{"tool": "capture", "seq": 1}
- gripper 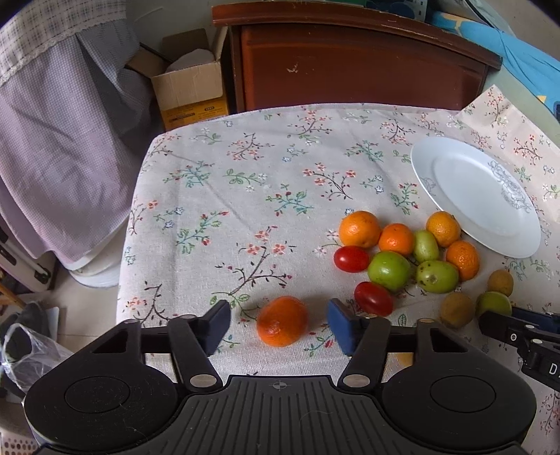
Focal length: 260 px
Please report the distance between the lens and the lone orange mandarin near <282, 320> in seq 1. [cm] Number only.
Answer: 14.4
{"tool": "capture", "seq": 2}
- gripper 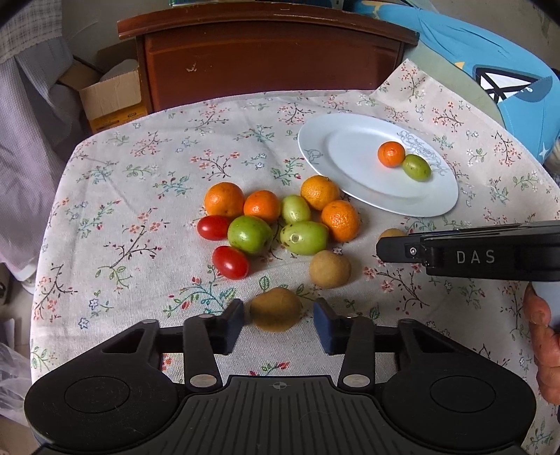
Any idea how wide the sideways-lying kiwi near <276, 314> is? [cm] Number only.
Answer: 3.0
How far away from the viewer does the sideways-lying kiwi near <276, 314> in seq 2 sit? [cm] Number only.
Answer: 14.2
